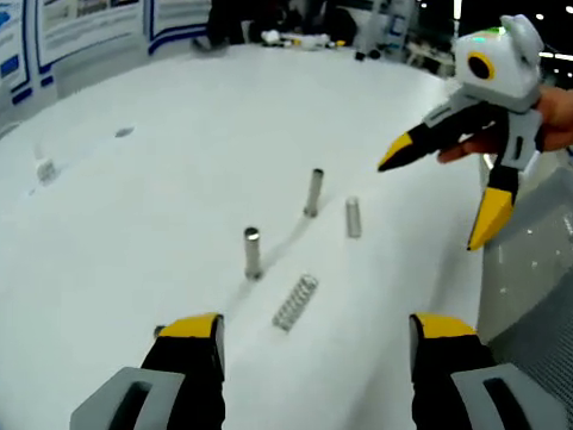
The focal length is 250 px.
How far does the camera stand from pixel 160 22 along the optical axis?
4.893 ft

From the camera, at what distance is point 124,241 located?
0.759 feet

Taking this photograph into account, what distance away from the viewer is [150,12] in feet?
4.442

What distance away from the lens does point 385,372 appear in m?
0.164

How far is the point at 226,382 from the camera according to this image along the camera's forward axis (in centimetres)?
15.4

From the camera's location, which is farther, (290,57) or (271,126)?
(290,57)

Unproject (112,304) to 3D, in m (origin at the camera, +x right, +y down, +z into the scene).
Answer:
(-0.161, 0.084, 0.182)

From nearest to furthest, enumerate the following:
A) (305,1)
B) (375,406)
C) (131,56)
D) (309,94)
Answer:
(375,406) → (309,94) → (131,56) → (305,1)

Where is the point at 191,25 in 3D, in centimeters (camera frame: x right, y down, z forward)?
(-95.3, -173.0, 175.4)

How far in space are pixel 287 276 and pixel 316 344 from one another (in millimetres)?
68

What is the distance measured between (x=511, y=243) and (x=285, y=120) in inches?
16.95

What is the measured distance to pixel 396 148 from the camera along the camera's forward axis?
22.8cm

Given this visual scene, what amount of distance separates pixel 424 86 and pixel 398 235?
983 mm

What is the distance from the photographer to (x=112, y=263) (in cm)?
21.0

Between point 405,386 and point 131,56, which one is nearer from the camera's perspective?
point 405,386

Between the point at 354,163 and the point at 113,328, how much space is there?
36.7 centimetres

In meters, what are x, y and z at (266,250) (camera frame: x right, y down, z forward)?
(-0.020, 0.035, 0.244)

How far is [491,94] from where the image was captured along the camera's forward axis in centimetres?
14.4

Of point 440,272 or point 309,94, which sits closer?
point 440,272

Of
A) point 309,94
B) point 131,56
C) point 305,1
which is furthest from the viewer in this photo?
point 305,1

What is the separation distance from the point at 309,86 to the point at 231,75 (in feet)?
0.769

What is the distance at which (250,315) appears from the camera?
19.7 centimetres

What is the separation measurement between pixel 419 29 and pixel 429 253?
236.09 inches
